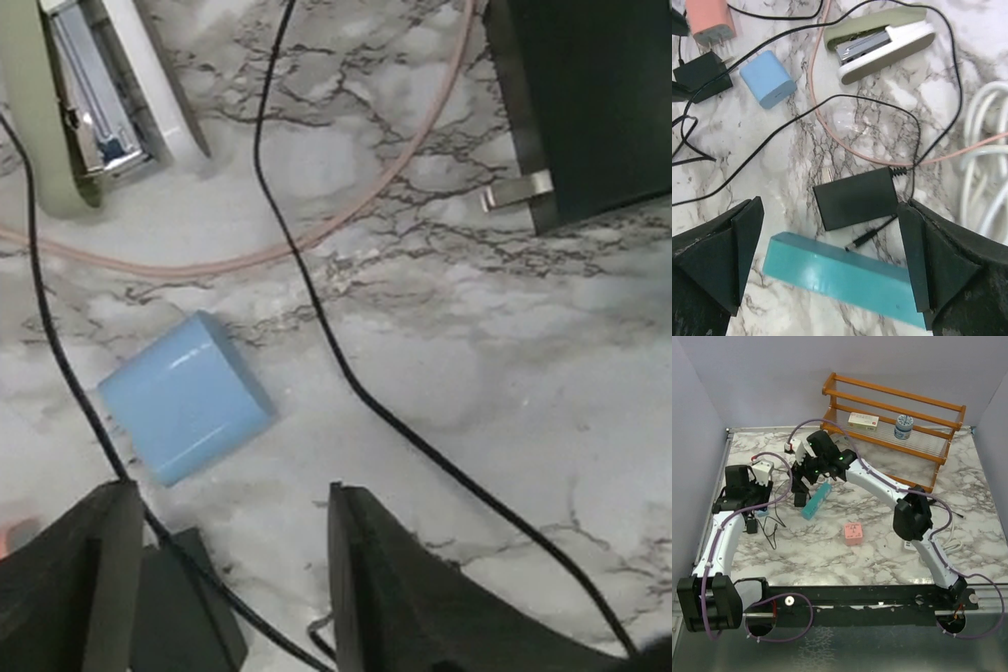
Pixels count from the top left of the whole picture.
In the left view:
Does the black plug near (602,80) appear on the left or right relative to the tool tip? Right, judging by the image.
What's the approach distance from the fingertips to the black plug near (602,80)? Roughly 13.2 centimetres.
